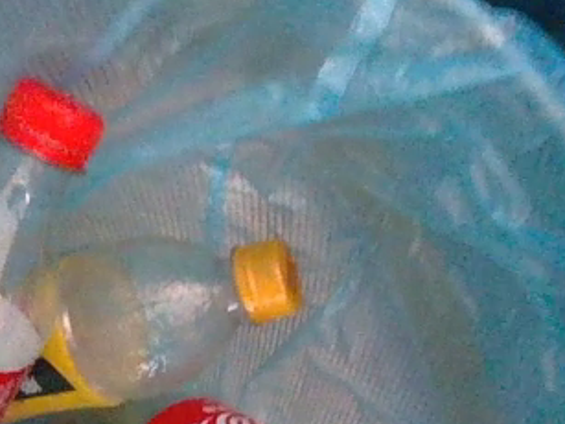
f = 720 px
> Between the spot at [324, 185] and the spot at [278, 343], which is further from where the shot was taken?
The spot at [278, 343].
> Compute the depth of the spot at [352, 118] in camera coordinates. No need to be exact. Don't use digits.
Two hundred twenty-two millimetres.
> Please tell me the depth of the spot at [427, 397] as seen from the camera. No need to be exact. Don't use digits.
Two hundred thirty-six millimetres.
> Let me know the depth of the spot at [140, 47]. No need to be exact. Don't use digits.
Two hundred twenty-three millimetres.
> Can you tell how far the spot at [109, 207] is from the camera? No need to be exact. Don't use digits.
Two hundred sixty-eight millimetres.
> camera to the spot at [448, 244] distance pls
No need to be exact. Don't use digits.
Two hundred twenty-four millimetres.
